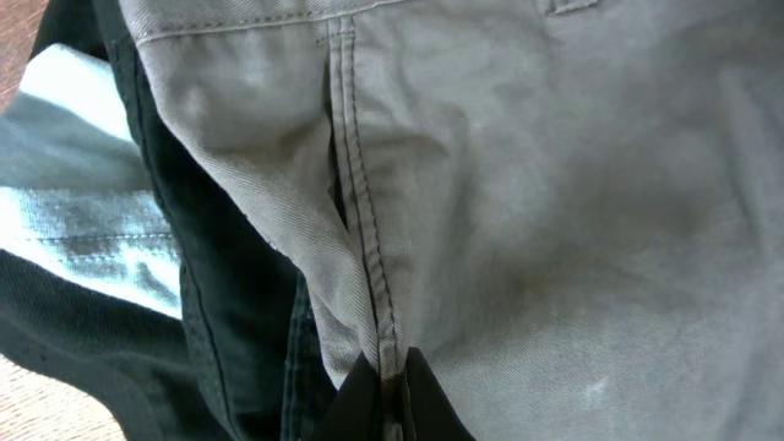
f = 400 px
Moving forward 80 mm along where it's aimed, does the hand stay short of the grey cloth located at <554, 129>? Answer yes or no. No.
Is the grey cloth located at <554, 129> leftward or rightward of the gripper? Right.
